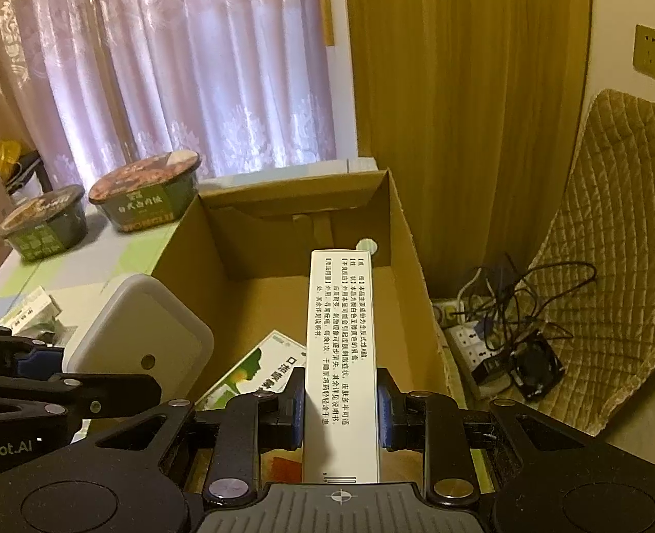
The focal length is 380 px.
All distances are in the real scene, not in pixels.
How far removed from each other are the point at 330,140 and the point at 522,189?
953 mm

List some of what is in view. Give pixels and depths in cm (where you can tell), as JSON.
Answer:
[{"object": "open cardboard box", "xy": [408, 258]}, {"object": "quilted chair", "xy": [650, 248], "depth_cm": 45.6}, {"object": "long white medicine carton", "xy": [342, 341], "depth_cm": 13.1}]

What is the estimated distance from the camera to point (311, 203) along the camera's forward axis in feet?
1.348

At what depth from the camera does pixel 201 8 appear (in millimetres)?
1187

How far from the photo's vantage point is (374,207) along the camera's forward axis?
41.7 cm

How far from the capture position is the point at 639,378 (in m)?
0.455

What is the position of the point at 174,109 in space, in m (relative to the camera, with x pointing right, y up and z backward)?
(-0.644, 0.666, -1.434)

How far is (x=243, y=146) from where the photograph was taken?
1.574 m

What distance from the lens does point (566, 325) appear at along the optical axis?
69.3 cm

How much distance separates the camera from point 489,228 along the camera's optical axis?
2.830ft

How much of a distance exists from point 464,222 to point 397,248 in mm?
529

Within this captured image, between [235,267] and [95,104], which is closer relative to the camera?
[235,267]

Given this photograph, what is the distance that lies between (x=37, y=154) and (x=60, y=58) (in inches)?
18.52

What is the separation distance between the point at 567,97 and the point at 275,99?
112.3cm

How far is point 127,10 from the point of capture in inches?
43.99

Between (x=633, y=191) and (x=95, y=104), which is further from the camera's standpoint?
(x=95, y=104)

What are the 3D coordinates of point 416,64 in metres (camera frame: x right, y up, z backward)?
(0.158, 0.370, -0.619)

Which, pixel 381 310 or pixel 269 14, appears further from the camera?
pixel 269 14
